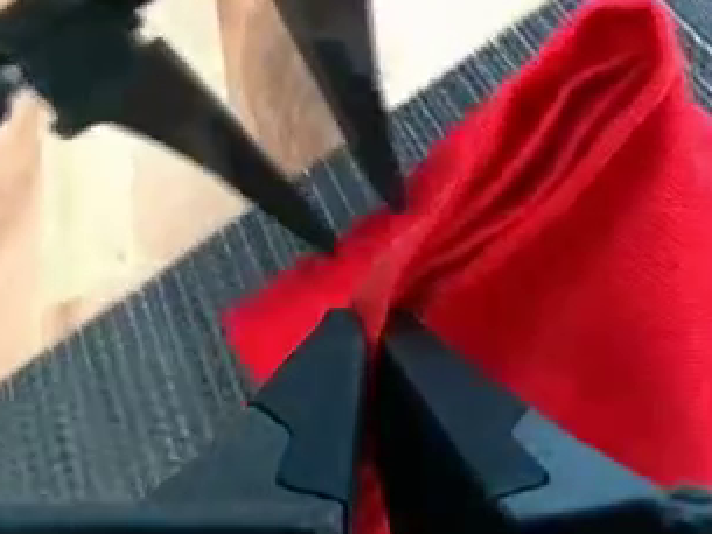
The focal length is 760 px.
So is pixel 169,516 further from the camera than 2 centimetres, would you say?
Yes.
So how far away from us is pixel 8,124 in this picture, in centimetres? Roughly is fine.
It's about 32 centimetres away.
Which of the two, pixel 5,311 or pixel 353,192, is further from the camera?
It would be pixel 5,311.
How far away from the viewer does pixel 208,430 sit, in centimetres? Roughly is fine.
Pixel 208,430 sits about 23 centimetres away.
